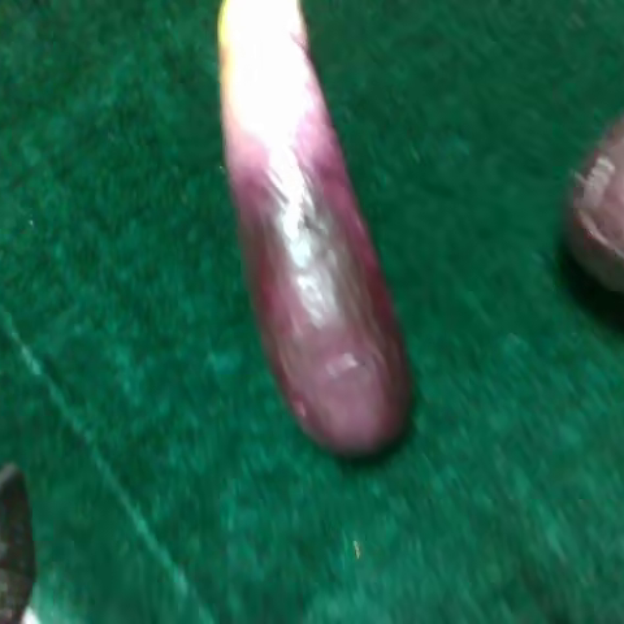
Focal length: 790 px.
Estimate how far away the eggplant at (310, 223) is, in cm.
23.8
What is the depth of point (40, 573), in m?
0.298
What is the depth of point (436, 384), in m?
0.266
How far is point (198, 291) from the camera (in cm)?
27.6
